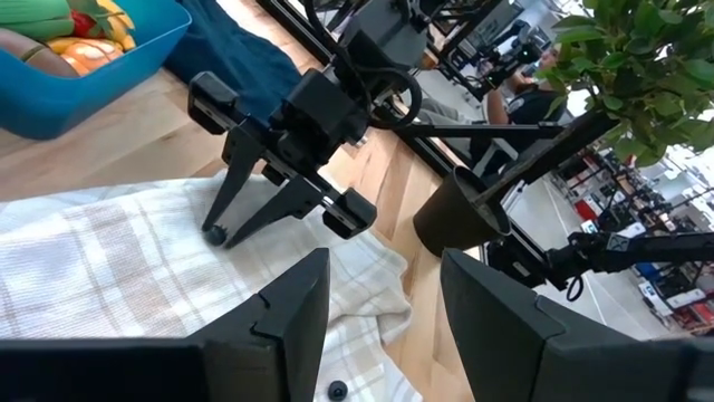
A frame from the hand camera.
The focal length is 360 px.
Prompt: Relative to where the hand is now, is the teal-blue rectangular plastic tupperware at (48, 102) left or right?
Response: left

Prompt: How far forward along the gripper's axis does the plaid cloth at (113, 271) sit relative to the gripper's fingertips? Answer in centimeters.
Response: approximately 8.8 cm

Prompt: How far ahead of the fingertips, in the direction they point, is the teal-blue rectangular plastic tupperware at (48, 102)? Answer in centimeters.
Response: approximately 13.4 cm

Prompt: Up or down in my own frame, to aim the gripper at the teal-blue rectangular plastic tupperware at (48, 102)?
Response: up

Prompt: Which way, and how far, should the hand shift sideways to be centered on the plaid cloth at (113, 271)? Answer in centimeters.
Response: left 15.6 cm

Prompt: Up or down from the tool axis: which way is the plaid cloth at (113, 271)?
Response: down

